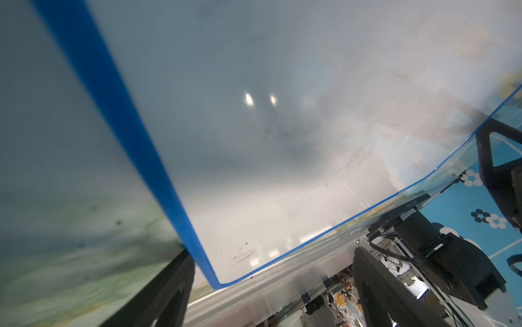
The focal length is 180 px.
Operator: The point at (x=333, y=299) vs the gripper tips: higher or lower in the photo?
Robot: Lower
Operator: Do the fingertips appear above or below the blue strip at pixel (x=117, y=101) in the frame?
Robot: Below
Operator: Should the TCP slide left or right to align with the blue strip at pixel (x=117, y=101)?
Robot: Left
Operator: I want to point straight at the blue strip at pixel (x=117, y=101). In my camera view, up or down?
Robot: Up
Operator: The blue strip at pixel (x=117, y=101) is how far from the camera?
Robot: 38 mm
